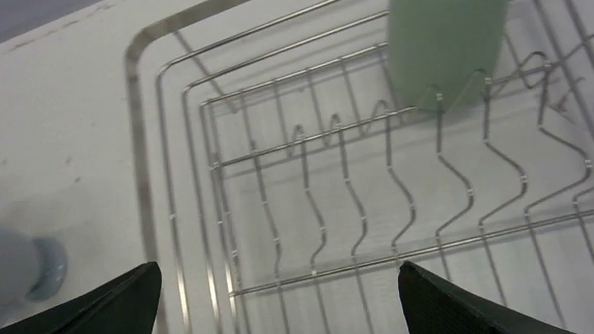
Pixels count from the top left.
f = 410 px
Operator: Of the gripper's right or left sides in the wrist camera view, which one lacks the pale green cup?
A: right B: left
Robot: B: left
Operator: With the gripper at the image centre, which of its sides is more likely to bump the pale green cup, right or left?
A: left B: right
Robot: B: right
